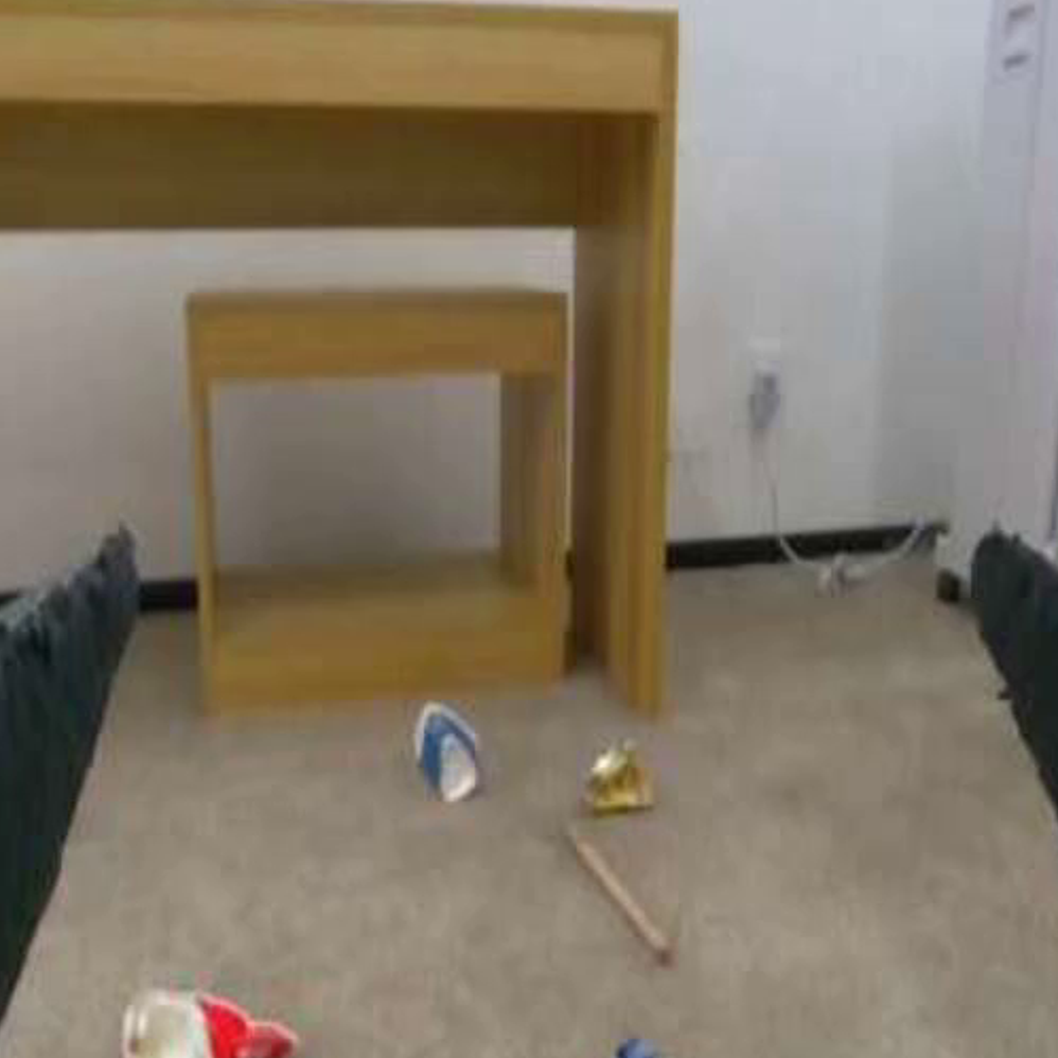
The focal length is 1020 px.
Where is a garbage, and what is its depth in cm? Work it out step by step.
Location: (206, 1056)
Opposite edges: (121, 1054), (293, 1054)
Apparent size = 293 - 121 = 172 px
Physical size ≈ 14.7 cm
Depth = focal length × physical size / apparent size = 1020 × 14.7 / 172 = 87.2 cm
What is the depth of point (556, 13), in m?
1.372
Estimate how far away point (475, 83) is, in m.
1.362
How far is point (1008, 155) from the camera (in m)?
1.794
